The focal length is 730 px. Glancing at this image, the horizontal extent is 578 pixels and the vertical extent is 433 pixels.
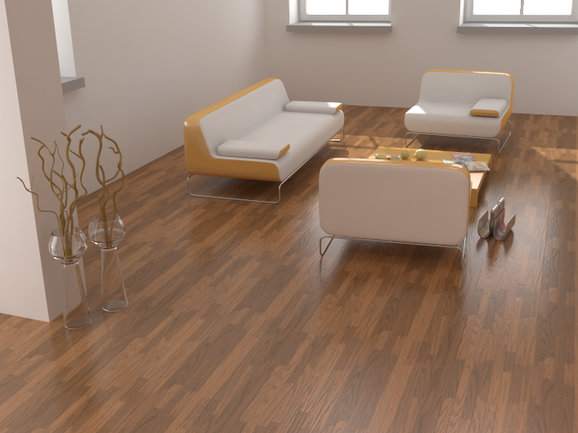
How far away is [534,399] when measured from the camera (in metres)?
3.27

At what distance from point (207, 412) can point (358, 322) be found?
3.51 ft

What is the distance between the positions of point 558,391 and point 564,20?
20.2 feet

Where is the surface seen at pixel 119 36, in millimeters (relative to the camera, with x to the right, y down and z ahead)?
(-1484, -1580, 6248)

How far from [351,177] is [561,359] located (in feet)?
5.24

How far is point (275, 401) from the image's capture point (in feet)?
10.8

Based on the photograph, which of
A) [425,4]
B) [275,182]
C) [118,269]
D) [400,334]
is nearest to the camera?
[400,334]

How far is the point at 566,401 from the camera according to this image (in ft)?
10.7

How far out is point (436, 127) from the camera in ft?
23.0

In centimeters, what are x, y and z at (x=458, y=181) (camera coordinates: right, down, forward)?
(100, -21, 431)

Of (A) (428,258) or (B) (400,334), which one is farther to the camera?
(A) (428,258)

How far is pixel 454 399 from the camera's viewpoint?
3.28 metres

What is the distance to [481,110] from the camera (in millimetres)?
6823

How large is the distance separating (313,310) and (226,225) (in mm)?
1473

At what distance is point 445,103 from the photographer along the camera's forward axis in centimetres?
745

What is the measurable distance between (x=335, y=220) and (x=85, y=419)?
205cm

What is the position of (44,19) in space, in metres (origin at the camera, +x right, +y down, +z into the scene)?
(-1.27, -1.02, 3.68)

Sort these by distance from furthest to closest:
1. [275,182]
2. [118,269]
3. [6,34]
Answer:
[275,182] → [118,269] → [6,34]

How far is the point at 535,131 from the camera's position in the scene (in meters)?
7.68

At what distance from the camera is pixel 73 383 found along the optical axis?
344 centimetres

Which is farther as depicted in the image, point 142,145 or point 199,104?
point 199,104

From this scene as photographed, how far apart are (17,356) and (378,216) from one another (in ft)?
7.31
